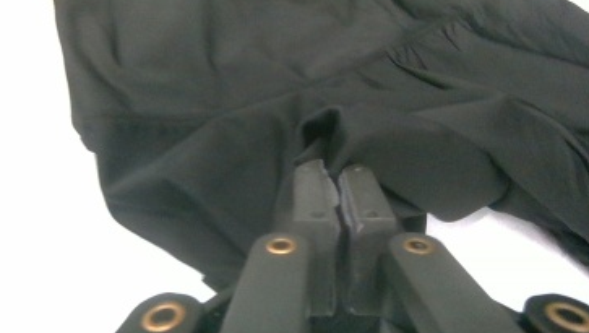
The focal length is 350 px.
<question>Could you estimate how far the black fabric at 219,64 is from the camera?
a) 0.275 m b) 0.188 m</question>
<answer>b) 0.188 m</answer>
<question>What is the Euclidean distance between the black fabric at 219,64 and the surface at 104,86?
a) 0.057 m b) 0.034 m</question>
<answer>a) 0.057 m</answer>
<question>How far does the camera sit from the surface at 533,226?
a) 0.082 m b) 0.040 m c) 0.350 m d) 0.170 m</question>
<answer>d) 0.170 m</answer>
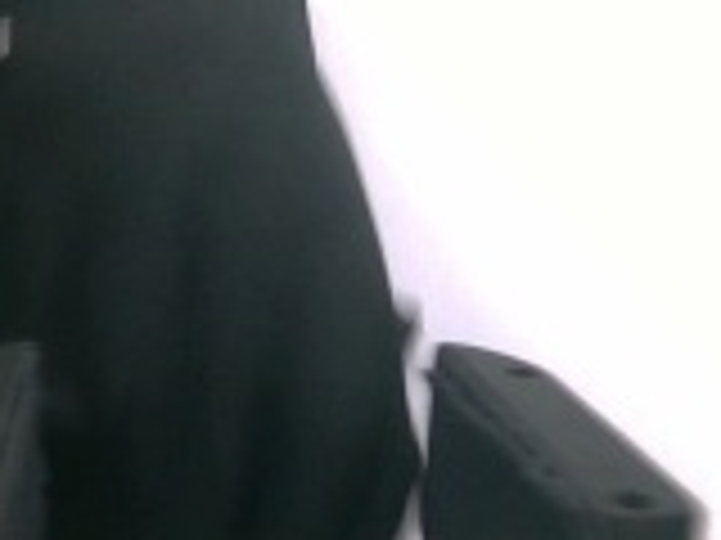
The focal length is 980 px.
<question>Could you estimate how far the surface at 628,249 is from the camera?
a) 0.227 m b) 0.439 m c) 0.117 m d) 0.851 m</question>
<answer>a) 0.227 m</answer>
<question>What is the Euclidean distance between the surface at 425,110 and the surface at 610,114?
a) 0.101 m b) 0.222 m c) 0.046 m d) 0.485 m</question>
<answer>c) 0.046 m</answer>
<question>How far does the camera sit from the surface at 673,294?
a) 1.985 m b) 0.221 m c) 0.955 m d) 0.459 m</question>
<answer>b) 0.221 m</answer>
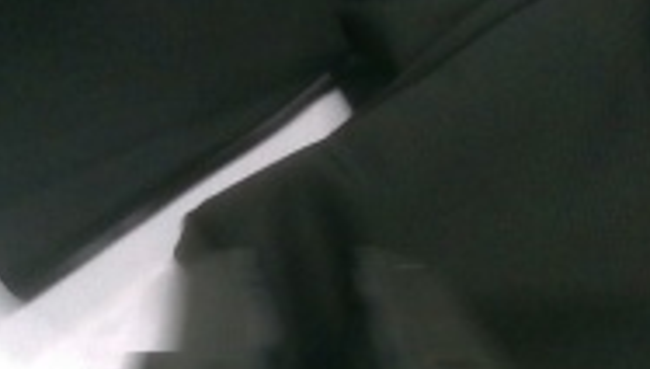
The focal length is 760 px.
<question>Could you estimate how far the surface at 119,43 is from the camera?
a) 0.011 m b) 0.054 m c) 0.119 m d) 0.025 m</question>
<answer>c) 0.119 m</answer>
<question>What is the Euclidean distance between the surface at 53,360 and the surface at 272,120?
a) 0.054 m b) 0.095 m</question>
<answer>a) 0.054 m</answer>
<question>How far does the camera sit from the surface at 151,252?
a) 0.070 m b) 0.107 m c) 0.163 m</question>
<answer>b) 0.107 m</answer>
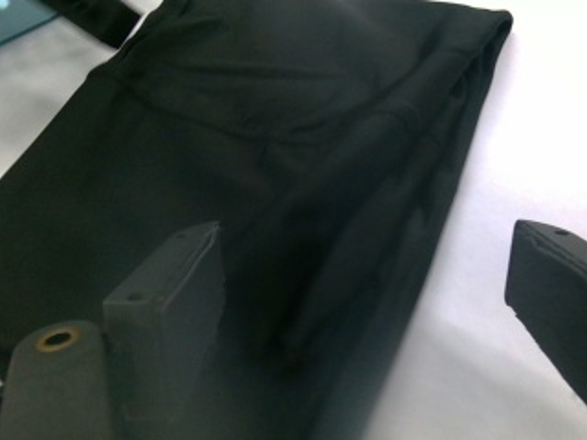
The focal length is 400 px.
<question>Could you estimate how far the cloth at 244,145 is from the camera?
a) 0.089 m b) 0.189 m c) 0.061 m d) 0.130 m</question>
<answer>b) 0.189 m</answer>
<question>What is the Euclidean distance between the surface at 55,213 and the cloth at 244,145?
a) 0.089 m b) 0.053 m</question>
<answer>a) 0.089 m</answer>
<question>How far does the camera sit from the surface at 55,213?
a) 0.188 m b) 0.125 m c) 0.083 m d) 0.055 m</question>
<answer>a) 0.188 m</answer>
